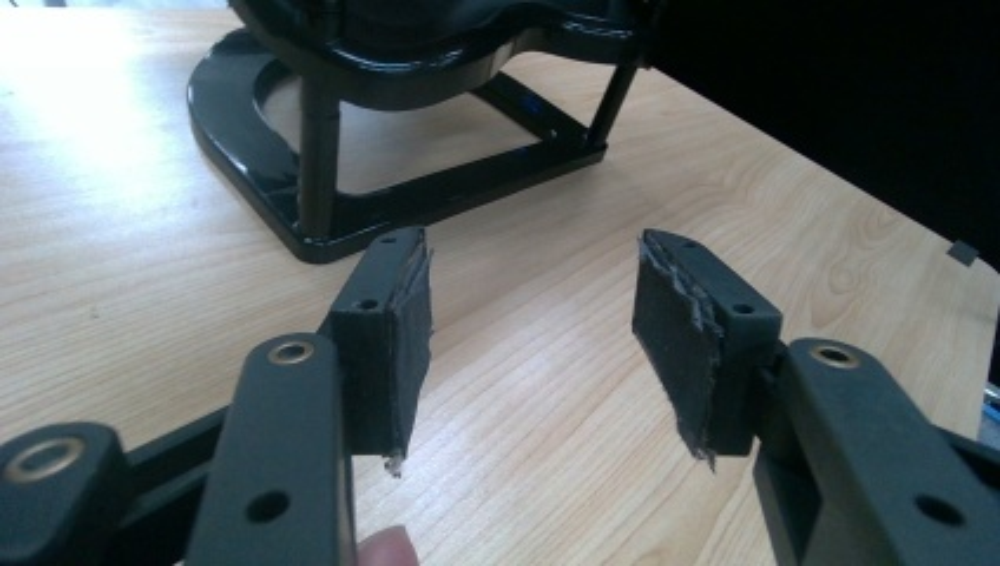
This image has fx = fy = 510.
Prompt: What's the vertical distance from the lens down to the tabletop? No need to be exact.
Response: 19cm

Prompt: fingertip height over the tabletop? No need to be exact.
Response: 11cm

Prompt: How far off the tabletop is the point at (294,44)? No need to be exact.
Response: 10cm

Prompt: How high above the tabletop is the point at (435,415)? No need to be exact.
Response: 0cm

